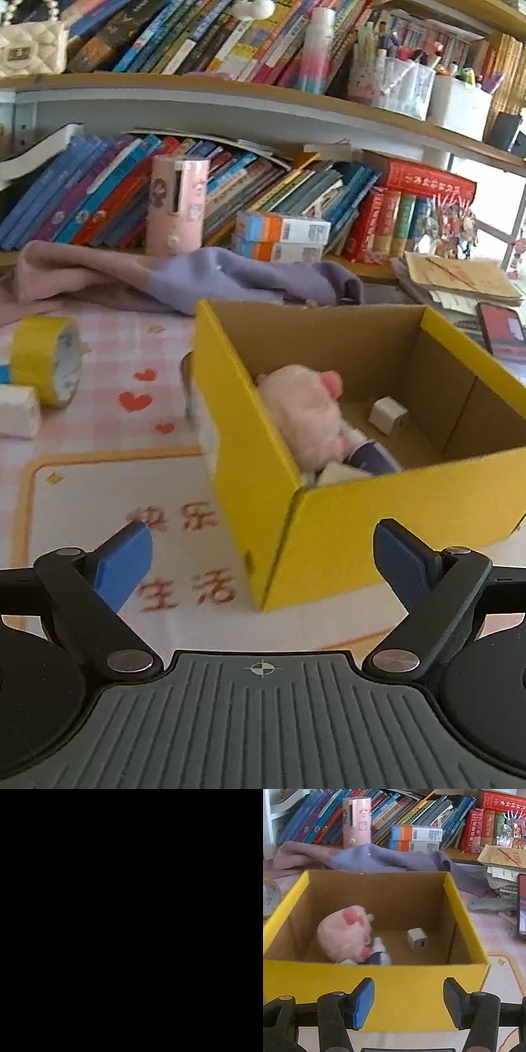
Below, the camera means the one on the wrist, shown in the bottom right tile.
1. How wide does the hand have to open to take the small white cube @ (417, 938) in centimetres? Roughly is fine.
3 cm
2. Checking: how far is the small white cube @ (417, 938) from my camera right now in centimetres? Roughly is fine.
38 cm
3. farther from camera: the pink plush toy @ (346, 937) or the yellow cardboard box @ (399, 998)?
the pink plush toy
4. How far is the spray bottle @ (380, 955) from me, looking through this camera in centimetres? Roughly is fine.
34 cm
